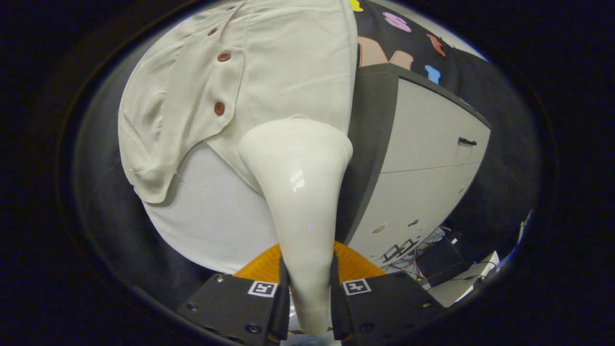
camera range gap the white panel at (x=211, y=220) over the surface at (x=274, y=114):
4.2 cm.
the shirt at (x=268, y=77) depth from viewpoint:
12.2 cm.
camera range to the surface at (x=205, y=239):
19.7 cm.
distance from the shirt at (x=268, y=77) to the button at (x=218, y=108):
6.2 cm.
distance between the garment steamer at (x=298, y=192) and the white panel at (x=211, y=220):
16.3 cm.
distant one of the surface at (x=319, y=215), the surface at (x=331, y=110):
The surface at (x=331, y=110).
